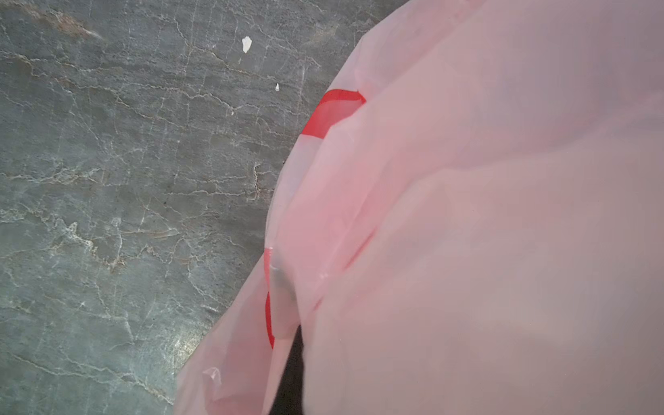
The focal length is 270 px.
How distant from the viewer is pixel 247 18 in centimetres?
16.8

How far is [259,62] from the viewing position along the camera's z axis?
0.167 m

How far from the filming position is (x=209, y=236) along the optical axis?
16.0 cm

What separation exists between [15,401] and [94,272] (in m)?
0.073

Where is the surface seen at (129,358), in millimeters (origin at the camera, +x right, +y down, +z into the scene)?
(-115, 80, 152)

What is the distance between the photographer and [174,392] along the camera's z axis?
154mm

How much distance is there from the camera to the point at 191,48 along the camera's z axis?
0.163 m

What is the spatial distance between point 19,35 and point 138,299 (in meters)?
0.175

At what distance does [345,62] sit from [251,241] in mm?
123

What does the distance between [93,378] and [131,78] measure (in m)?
0.166

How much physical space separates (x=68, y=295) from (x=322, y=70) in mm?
197

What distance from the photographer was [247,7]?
0.168 metres

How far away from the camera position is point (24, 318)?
147 mm

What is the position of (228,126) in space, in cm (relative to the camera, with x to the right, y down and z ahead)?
(-6.5, -4.8, 16.4)

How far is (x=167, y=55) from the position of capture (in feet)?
0.530

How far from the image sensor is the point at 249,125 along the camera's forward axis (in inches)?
6.49

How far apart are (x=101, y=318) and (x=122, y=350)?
21 mm

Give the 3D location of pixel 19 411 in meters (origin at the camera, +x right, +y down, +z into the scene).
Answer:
(-0.171, 0.104, 0.145)
